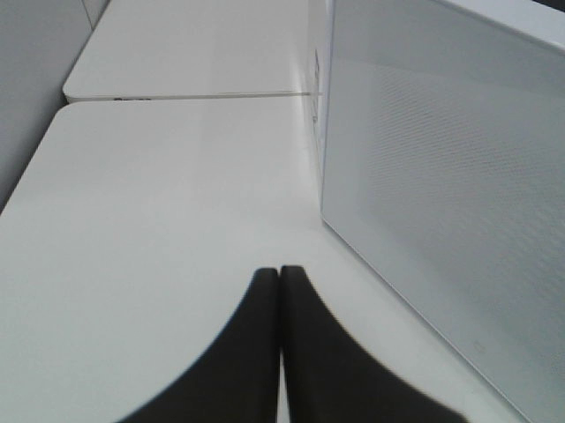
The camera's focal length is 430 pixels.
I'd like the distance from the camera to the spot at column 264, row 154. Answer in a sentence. The depth is 0.521 m.
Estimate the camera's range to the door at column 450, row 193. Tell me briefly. Roughly 0.269 m.
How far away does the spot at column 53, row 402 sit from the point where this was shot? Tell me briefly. Around 0.330 m.
